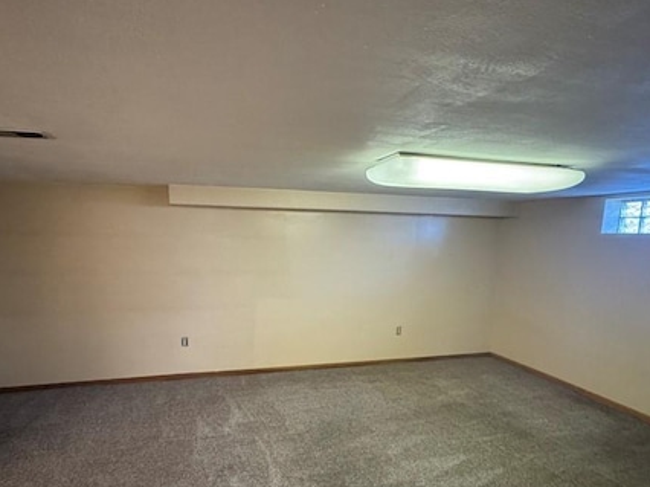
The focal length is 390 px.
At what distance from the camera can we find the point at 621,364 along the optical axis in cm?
405

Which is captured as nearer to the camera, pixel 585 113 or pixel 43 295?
pixel 585 113

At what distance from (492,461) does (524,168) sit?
2.14 meters

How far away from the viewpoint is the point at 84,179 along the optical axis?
3579 mm

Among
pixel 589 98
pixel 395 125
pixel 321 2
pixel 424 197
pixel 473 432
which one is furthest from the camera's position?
pixel 424 197

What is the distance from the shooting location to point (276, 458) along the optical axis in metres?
2.81

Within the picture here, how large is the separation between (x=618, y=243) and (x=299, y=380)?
362 cm

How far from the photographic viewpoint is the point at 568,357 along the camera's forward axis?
4600mm

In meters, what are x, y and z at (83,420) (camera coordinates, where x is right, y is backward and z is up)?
(-2.15, -3.23, -1.58)

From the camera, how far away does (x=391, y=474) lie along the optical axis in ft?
8.87

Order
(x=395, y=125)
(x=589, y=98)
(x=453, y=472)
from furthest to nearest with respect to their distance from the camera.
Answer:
(x=453, y=472) → (x=395, y=125) → (x=589, y=98)

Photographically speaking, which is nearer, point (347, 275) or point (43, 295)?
point (43, 295)

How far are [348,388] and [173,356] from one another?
2.02 meters

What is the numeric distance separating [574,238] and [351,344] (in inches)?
111

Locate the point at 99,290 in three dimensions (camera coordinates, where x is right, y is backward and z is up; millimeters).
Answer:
(-2395, -4006, -520)

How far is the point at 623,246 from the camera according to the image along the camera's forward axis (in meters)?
4.16

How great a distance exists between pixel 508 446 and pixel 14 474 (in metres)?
3.71

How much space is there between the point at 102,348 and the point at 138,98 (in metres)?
3.60

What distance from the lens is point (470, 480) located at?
105 inches

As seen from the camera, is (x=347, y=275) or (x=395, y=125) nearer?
(x=395, y=125)

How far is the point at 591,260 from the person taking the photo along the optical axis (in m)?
4.44

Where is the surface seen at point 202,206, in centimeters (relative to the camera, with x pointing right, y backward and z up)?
(-135, -428, 37)

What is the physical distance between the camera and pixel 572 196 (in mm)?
4541
